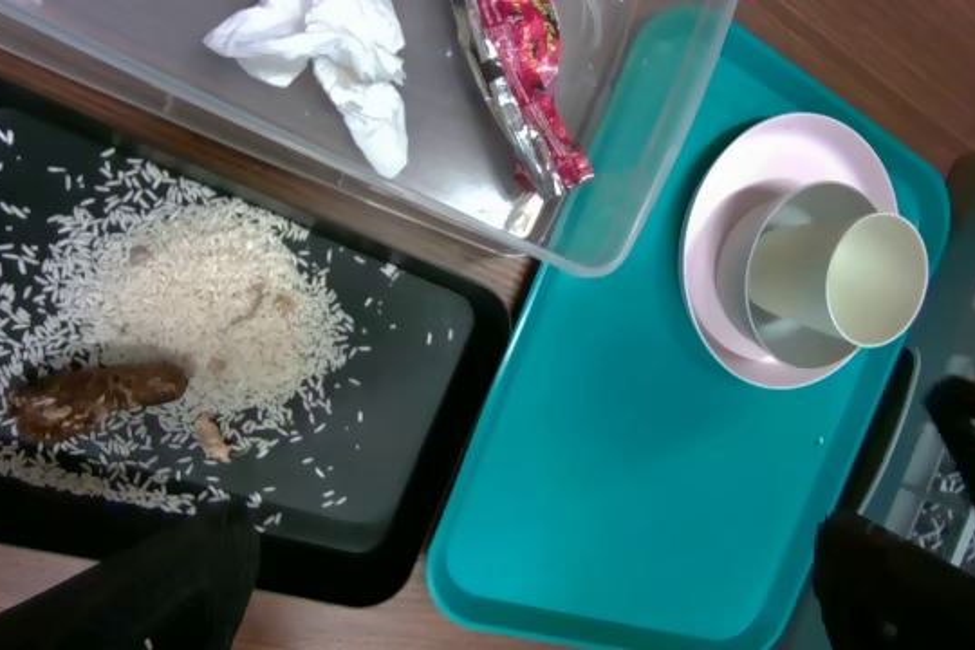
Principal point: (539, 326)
Operator: How is the tissue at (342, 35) positioned relative to the camera? Give its x, y, z in mm, where the axes are x right, y down, z forward.
Robot: [-86, -127, 254]
Operator: in camera coordinates (x right, y down, z forward), what is the position of the cup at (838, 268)? use mm.
Robot: [167, -33, 326]
